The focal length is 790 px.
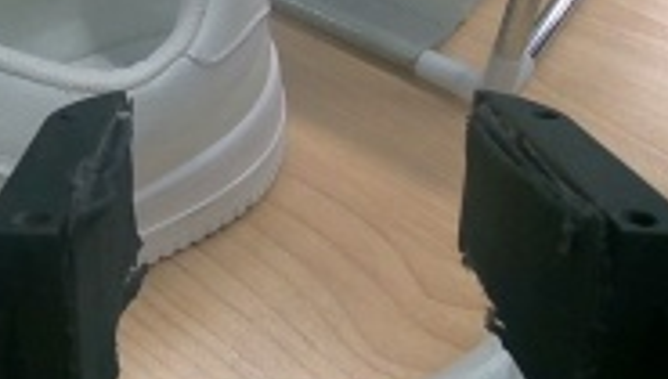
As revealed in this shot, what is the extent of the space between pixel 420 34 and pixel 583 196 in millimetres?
235

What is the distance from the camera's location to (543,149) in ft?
0.299

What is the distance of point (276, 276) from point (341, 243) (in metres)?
0.024

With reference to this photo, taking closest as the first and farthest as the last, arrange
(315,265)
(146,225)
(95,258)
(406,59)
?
(95,258) → (146,225) → (315,265) → (406,59)

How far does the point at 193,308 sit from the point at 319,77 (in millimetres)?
105

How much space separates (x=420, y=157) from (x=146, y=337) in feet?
0.362

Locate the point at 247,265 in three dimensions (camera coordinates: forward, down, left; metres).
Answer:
(0.244, 0.023, 0.027)

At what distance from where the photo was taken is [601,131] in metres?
0.288

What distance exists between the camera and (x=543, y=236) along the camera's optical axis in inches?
3.38

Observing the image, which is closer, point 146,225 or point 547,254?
point 547,254

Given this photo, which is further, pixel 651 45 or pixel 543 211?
pixel 651 45

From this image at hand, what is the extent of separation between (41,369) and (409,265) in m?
0.184

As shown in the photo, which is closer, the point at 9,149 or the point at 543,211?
the point at 543,211

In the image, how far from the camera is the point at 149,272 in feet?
0.788

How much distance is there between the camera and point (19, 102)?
17.2cm

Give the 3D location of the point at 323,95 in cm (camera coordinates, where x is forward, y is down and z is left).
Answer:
(29.0, -3.5, 0.5)

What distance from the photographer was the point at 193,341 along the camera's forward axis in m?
0.228

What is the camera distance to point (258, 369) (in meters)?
0.225

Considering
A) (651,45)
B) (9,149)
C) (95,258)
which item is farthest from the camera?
(651,45)

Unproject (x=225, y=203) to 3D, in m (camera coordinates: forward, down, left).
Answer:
(0.241, 0.004, 0.034)

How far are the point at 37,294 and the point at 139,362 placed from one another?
15.9cm

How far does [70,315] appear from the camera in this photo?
72 mm

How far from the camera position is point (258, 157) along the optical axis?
0.242 metres
